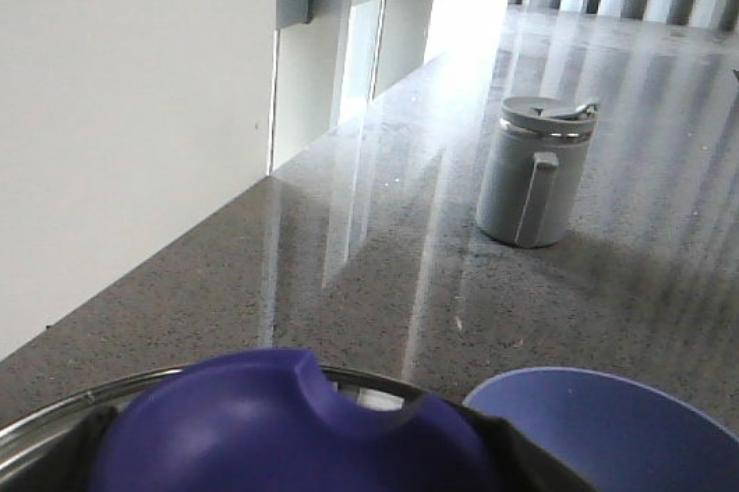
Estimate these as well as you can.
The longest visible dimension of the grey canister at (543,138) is 14.0 centimetres.
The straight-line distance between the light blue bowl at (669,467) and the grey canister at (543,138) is 32.8 centimetres.
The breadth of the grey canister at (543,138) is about 8.0 centimetres.
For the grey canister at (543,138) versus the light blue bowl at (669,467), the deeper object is the grey canister.
